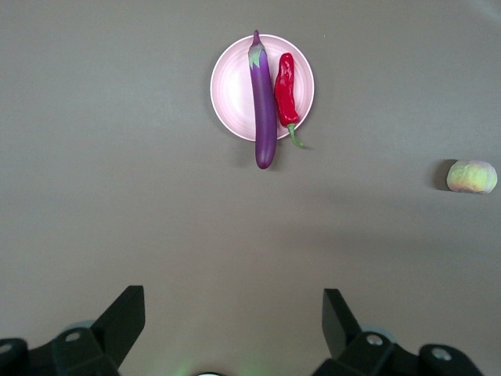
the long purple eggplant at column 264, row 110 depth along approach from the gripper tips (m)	0.406
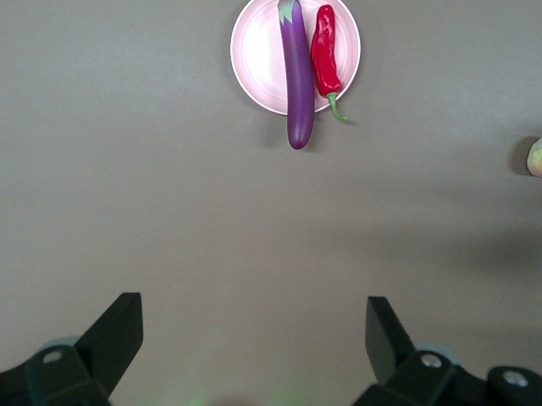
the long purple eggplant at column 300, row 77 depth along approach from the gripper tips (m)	0.407
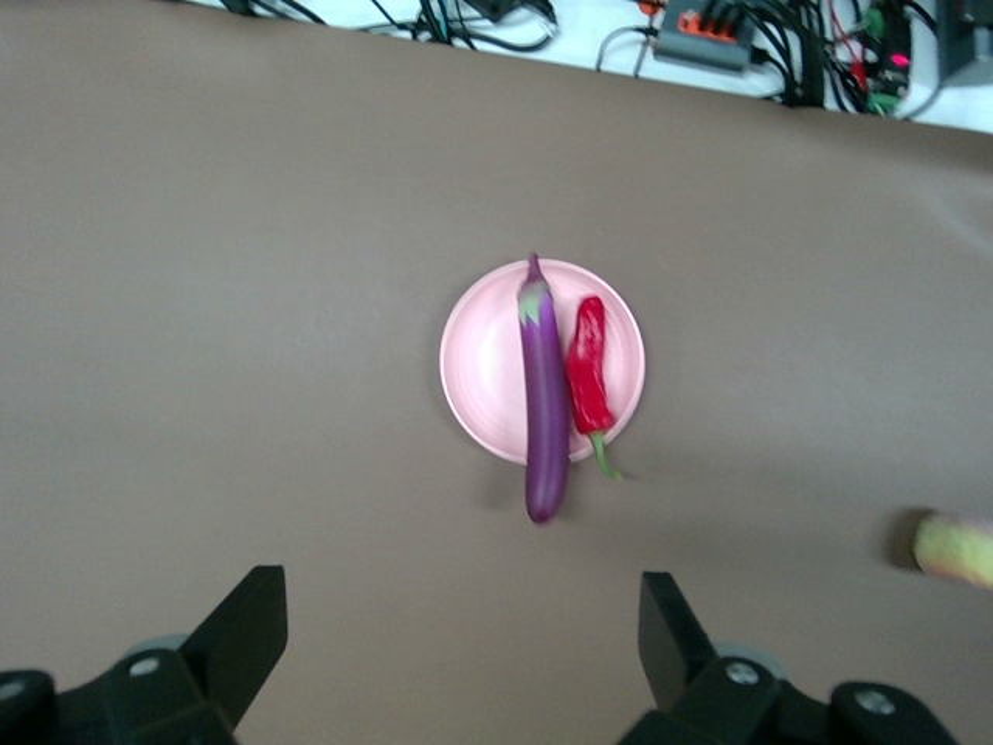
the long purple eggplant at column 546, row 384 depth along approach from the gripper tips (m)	0.397
